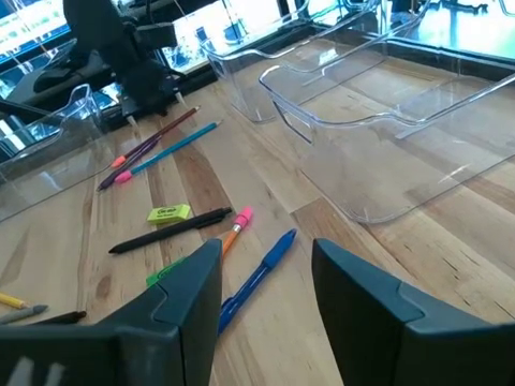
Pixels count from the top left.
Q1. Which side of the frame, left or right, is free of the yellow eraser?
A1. right

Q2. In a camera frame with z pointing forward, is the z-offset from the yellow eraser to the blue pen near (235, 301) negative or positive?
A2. negative

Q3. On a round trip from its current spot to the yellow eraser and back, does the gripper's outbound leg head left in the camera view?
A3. yes

